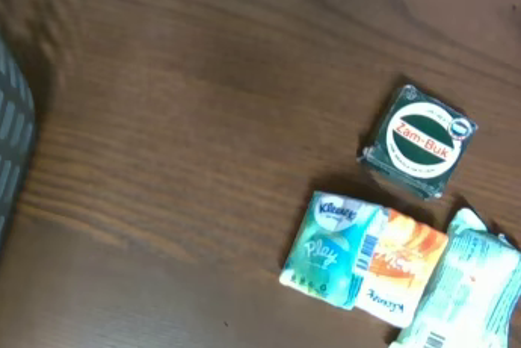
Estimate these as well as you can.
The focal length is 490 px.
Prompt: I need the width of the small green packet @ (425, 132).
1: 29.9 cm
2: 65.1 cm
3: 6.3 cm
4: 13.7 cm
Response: 3: 6.3 cm

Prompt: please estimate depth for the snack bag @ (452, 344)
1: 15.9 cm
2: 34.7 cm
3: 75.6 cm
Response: 2: 34.7 cm

